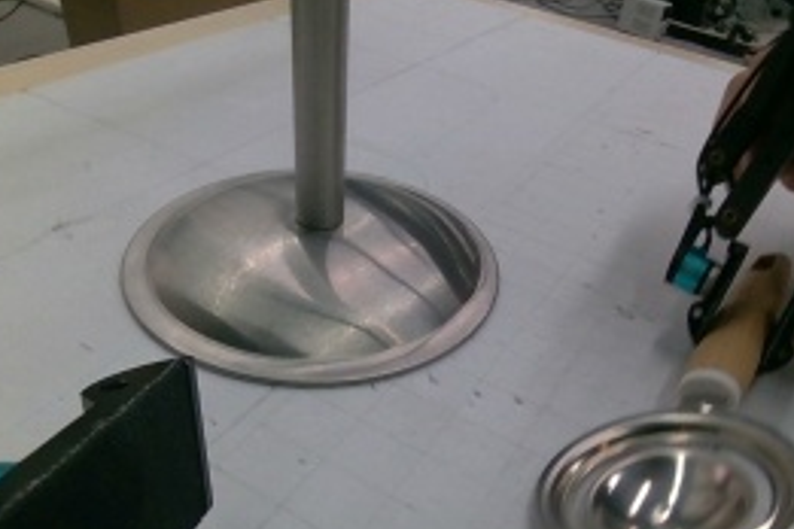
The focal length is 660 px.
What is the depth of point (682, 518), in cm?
18.2
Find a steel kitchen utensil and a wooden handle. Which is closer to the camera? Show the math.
Steel kitchen utensil: at (673, 494), depth: about 18.8 cm
Wooden handle: at (728, 351), depth: about 22.4 cm
Comparison: 18.8 < 22.4
Closer to the camera: steel kitchen utensil
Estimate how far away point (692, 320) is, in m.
0.244
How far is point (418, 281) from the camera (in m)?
0.265
